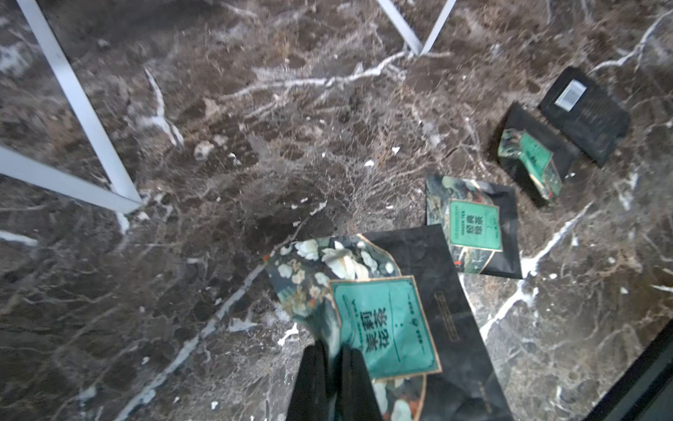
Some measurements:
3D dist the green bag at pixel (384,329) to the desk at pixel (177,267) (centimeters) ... 16.3
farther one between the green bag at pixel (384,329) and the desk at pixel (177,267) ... desk
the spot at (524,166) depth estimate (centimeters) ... 23.7
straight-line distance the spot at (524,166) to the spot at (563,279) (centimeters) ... 10.1
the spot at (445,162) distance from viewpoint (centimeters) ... 24.4
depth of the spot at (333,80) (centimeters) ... 24.9
